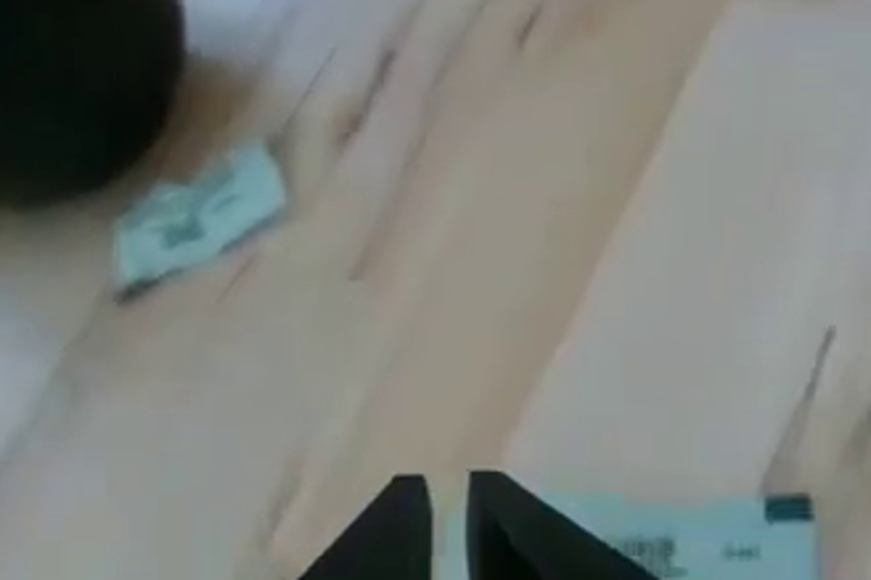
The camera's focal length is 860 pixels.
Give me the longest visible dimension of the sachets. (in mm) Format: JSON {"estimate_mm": 51}
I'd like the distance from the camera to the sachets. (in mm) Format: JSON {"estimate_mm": 227}
